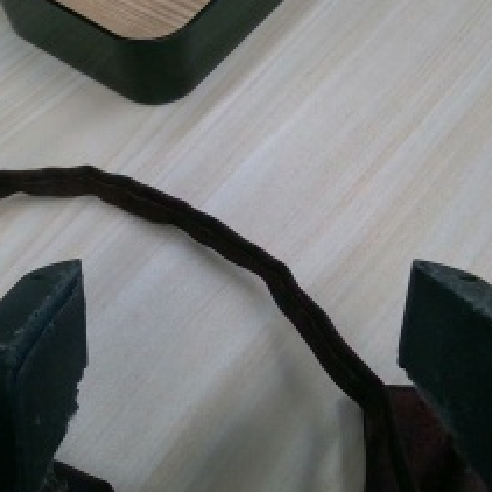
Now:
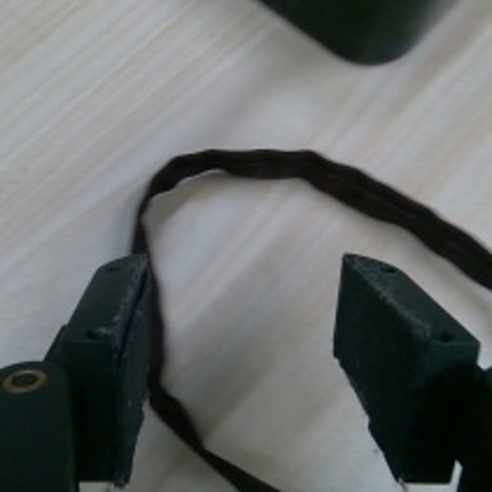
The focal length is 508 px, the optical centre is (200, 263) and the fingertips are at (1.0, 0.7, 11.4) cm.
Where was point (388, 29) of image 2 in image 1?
[161, 71]
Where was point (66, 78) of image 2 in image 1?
out of view
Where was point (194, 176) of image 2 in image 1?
[1, 199]
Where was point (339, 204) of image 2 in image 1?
[124, 212]
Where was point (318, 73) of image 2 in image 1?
[114, 113]
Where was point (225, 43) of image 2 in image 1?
[39, 96]
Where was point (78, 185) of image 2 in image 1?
out of view
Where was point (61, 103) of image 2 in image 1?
out of view
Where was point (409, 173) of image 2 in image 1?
[186, 183]
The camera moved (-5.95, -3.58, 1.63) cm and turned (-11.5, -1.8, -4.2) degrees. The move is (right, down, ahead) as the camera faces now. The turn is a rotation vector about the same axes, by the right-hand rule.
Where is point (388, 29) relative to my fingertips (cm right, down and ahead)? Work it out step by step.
Match in image 1: (161, 71)
Lens distortion: small
Without the rotation = (161, 71) rotated by (11.5, 1.8, 4.2) degrees = (193, -59)
Shift in x = 193 - 388 = -195 px
Pixels from centre = 193 - 200 = -7 px
Depth = (focal length · move right - pixels from centre · move ahead) / shift = (508 · (-5.95) - (-7) · 1.63) / (-195) = (-3022.6 - (-11.41)) / (-195) = -3011.19 / (-195) = 15.4 cm
Right of the camera = (x - centre x) · depth / focal length = (388 - 200) · 15.4 / 508 = 5.7 cm
Down from the camera = (y - centre y) · depth / focal length = (29 - 263) · 15.4 / 508 = -7.1 cm
From the fingertips = (right, down, depth) - fingertips = (5.7, -7.1, 15.4) - (1.0, 0.7, 11.4) = (4.7, -7.8, 4.0) cm
Between the fingers? no
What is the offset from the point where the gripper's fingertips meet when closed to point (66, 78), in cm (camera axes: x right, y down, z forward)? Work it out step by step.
Match in image 1: out of view, so can't triangulate
Depth by eye ≈ 16.7 cm
Right of the camera = (x - centre x) · depth / focal length = (66 - 200) · 16.7 / 508 = -4.4 cm
Down from the camera = (y - centre y) · depth / focal length = (78 - 263) · 16.7 / 508 = -6.1 cm
From the fingertips = (right, down, depth) - fingertips = (-4.4, -6.1, 16.7) - (1.0, 0.7, 11.4) = (-5.4, -6.8, 5.3) cm
Between the fingers? no
